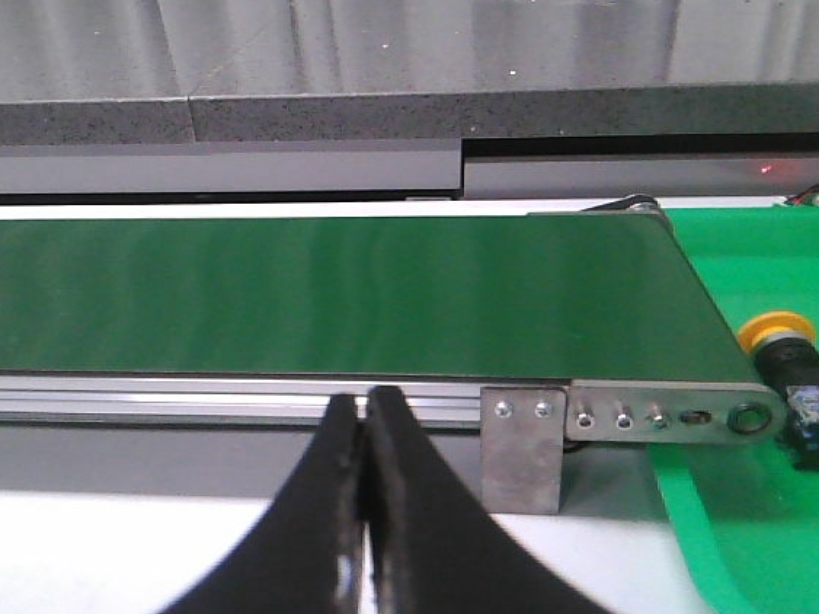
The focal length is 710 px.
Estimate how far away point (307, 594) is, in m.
0.06
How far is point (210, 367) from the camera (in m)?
0.31
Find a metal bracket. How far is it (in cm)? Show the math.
Position in the image: (522, 418)
Opposite edges: (482, 449), (562, 449)
Apparent size = 562 - 482 = 80 px
Physical size ≈ 3.2 cm
Distance = focal length × physical size / apparent size = 710 × 3.2 / 80 = 28.4 cm
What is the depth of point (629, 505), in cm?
31.7
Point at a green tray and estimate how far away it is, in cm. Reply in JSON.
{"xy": [748, 517], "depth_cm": 30.4}
